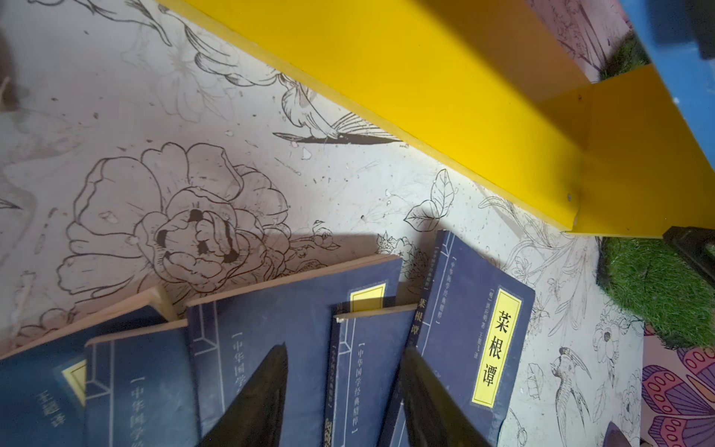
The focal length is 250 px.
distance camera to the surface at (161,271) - 13.3cm.
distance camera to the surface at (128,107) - 12.7cm.
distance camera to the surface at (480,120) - 22.7cm.
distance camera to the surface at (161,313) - 11.7cm.
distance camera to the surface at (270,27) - 14.8cm.
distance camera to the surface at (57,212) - 11.5cm.
